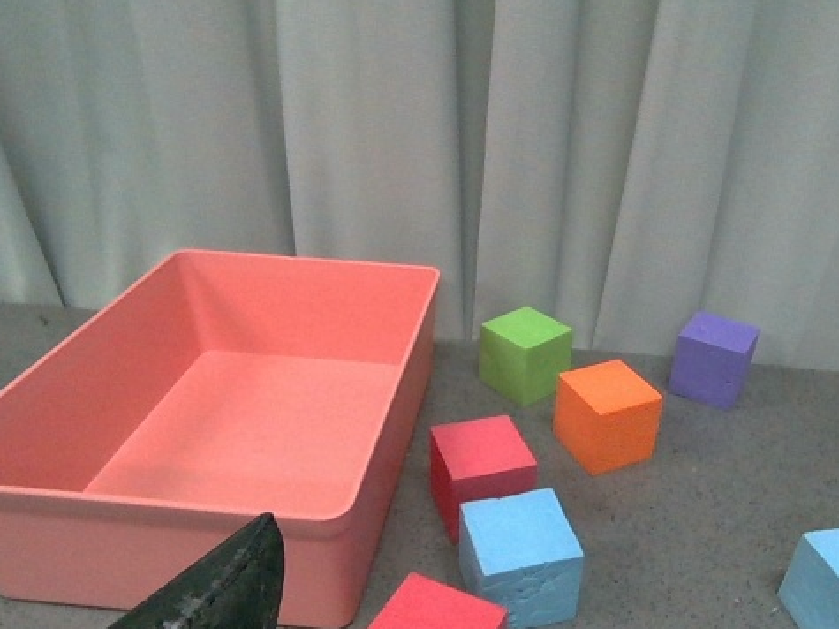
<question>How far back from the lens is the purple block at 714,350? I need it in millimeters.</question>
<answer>624 millimetres</answer>
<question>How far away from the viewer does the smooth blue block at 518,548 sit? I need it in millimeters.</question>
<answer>407 millimetres</answer>
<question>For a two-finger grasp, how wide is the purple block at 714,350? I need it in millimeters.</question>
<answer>65 millimetres</answer>
